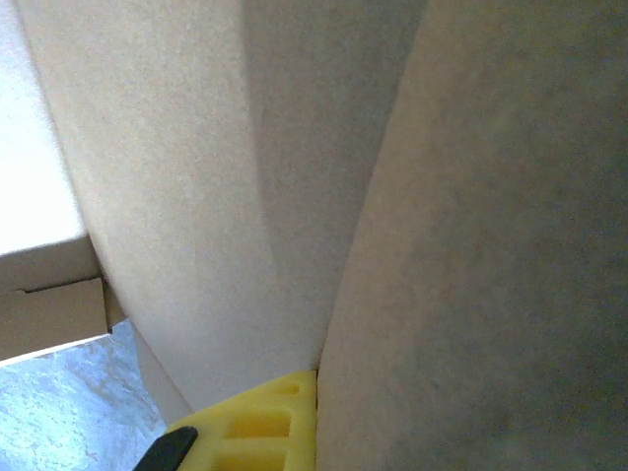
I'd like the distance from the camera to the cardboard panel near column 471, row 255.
The depth is 4.6 cm.
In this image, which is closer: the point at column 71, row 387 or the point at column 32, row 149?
The point at column 32, row 149 is closer.
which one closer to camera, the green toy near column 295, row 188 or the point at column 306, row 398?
I can't spot any green toy.
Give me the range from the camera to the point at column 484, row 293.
I'd estimate 4.5 cm.
